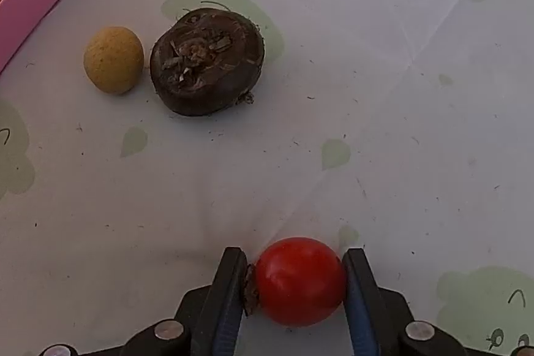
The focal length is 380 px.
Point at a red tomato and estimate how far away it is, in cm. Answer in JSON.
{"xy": [299, 274], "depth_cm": 10.4}
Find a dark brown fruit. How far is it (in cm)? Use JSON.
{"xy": [207, 61], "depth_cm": 12.8}
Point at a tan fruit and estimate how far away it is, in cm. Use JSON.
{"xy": [112, 56], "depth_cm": 13.0}
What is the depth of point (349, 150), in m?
0.140
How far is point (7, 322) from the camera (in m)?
0.104
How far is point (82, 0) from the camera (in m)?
0.166
